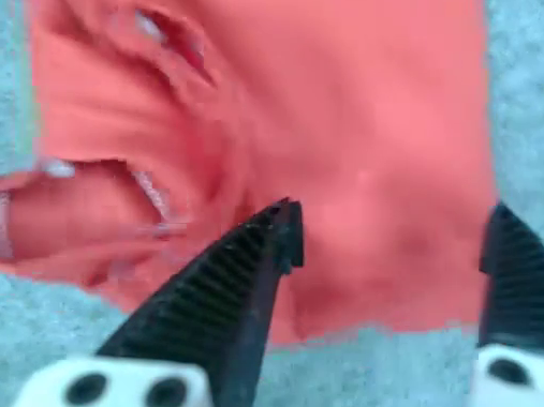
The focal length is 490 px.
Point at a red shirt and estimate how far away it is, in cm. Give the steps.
Location: (320, 59)
Edge pixels: (43, 120), (486, 120)
Apparent span = 486 − 43 = 443 px
Actual span ≈ 15.5 cm
Distance from the camera = focal length × actual span ÷ apparent span = 490 × 15.5 ÷ 443 = 17.1 cm
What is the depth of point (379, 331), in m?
0.225
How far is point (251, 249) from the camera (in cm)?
11.2
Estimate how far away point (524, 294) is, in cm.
9.5
